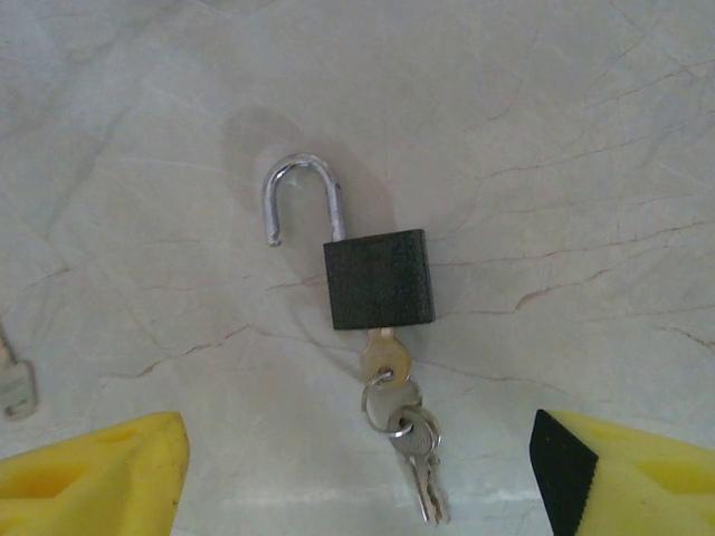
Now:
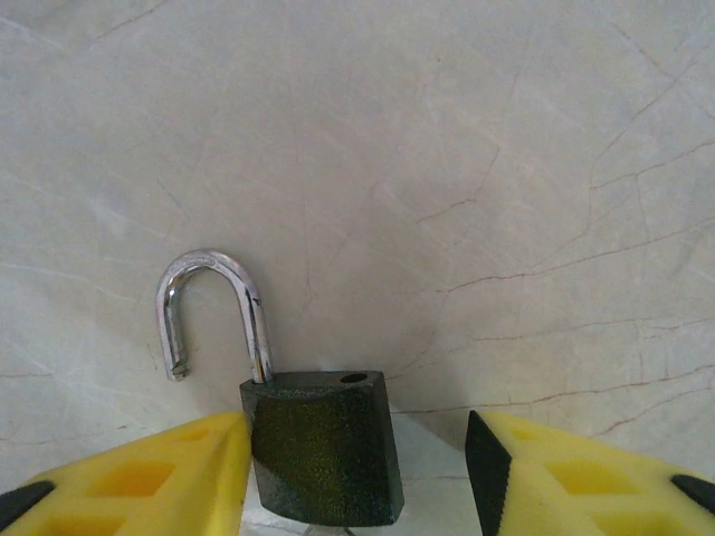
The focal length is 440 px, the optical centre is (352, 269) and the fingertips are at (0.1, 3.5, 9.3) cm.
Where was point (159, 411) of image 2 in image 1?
[273, 266]
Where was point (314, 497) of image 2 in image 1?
[377, 309]
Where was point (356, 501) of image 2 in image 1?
[408, 307]
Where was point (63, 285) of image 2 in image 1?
[214, 176]
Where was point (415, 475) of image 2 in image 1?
[452, 309]
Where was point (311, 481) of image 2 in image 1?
[376, 298]
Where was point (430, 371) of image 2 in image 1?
[468, 234]
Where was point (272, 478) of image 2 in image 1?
[345, 302]
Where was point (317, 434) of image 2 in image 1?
[383, 263]
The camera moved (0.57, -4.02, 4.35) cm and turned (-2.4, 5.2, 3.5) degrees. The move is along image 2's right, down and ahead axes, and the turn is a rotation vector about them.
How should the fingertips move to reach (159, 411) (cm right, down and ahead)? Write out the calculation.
Match in image 1: (273, 266)
Lens distortion: small
Corrected for the turn = (273, 266) rotated by (2.4, -5.2, -3.5) degrees = (230, 253)
Parallax in y = 253 − 411 = -158 px
Pixels from centre = 253 − 269 = -16 px
Depth = (focal length × move down − pixels from centre × move ahead) / parallax = (440 × (-4.02) − (-16) × 4.35) / (-158) = (-1768.8 − (-69.6)) / (-158) = -1699.2 / (-158) = 10.8 cm
Right of the camera = (x − centre x) × depth / focal length = (159 − 352) × 10.8 / 440 = -4.7 cm
Down from the camera = (y − centre y) × depth / focal length = (411 − 269) × 10.8 / 440 = 3.5 cm
From the fingertips = (right, down, depth) − fingertips = (-4.7, 3.5, 10.8) − (0.1, 3.5, 9.3) = (-4.8, 0.0, 1.5) cm
Between the fingers? maybe
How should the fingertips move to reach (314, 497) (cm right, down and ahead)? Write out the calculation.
Match in image 1: (377, 309)
Lens distortion: small
Corrected for the turn = (377, 309) rotated by (2.4, -5.2, -3.5) degrees = (339, 290)
Parallax in y = 290 − 497 = -207 px
Pixels from centre = 290 − 269 = 21 px
Depth = (focal length × move down − pixels from centre × move ahead) / parallax = (440 × (-4.02) − 21 × 4.35) / (-207) = (-1768.8 − 91.35) / (-207) = -1860.15 / (-207) = 9.0 cm
Right of the camera = (x − centre x) × depth / focal length = (314 − 352) × 9.0 / 440 = -0.8 cm
Down from the camera = (y − centre y) × depth / focal length = (497 − 269) × 9.0 / 440 = 4.7 cm
From the fingertips = (right, down, depth) − fingertips = (-0.8, 4.7, 9.0) − (0.1, 3.5, 9.3) = (-0.9, 1.2, -0.3) cm
Between the fingers? yes
